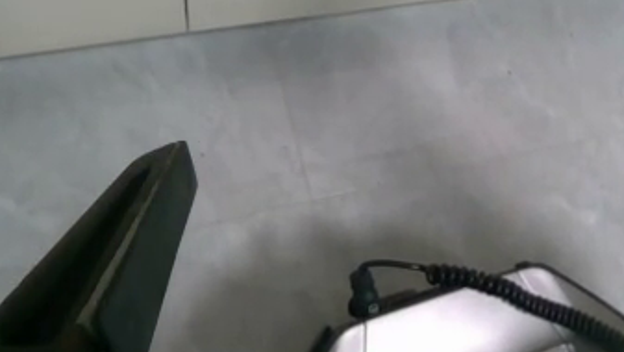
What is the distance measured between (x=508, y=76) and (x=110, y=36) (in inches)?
22.52

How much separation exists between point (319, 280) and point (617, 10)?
68.8cm

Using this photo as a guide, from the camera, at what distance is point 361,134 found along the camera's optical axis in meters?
0.858

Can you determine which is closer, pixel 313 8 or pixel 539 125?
pixel 313 8

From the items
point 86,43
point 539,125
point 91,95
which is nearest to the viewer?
point 86,43

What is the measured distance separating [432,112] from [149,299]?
79.6 centimetres

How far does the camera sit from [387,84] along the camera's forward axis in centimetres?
88.2

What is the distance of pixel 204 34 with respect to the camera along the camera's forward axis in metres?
0.846

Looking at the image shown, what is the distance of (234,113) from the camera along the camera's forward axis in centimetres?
83.2

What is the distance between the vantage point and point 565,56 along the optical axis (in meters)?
0.948

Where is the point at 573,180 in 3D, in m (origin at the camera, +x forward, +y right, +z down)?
(0.900, 0.403, 0.007)

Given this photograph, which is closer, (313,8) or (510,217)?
(313,8)

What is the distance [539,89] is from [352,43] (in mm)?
307

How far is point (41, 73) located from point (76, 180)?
0.143m

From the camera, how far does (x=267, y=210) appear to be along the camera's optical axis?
0.811m

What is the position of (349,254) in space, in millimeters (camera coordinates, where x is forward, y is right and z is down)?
(814, 50, 105)

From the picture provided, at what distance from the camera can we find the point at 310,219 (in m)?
0.817

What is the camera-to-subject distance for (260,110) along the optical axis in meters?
0.839

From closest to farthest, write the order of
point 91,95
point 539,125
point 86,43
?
point 86,43
point 91,95
point 539,125

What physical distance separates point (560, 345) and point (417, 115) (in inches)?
15.60

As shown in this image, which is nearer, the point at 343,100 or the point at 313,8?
the point at 313,8

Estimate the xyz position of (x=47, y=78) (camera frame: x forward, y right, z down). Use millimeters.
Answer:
(794, -329, -122)

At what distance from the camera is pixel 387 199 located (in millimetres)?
842
